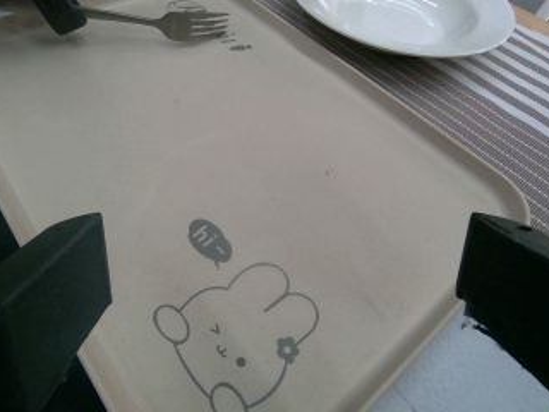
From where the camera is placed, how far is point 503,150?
295 millimetres

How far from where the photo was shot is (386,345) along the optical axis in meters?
0.20

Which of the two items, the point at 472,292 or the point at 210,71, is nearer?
the point at 472,292

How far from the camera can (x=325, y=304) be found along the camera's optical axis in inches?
7.95

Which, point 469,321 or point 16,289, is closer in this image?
point 16,289

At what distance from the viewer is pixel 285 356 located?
18.4 centimetres

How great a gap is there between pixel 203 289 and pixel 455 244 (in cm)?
15.5

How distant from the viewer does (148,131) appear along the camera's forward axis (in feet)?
0.83

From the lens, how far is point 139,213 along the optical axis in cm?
21.7

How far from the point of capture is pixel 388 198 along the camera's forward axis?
0.25 m

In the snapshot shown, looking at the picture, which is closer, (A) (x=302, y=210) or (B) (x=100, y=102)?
(A) (x=302, y=210)

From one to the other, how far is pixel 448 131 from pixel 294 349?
21.2cm

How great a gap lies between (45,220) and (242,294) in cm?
12.2

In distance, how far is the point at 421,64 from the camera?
0.35m

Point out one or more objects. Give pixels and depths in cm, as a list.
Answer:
- printed rabbit (232, 342): 18.4 cm
- fork (177, 21): 30.8 cm

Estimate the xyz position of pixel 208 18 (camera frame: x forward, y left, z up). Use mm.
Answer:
(332, 60, 170)

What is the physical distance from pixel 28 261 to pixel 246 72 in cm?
26.7

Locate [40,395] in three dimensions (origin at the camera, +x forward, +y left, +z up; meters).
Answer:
(0.063, 0.042, -0.034)
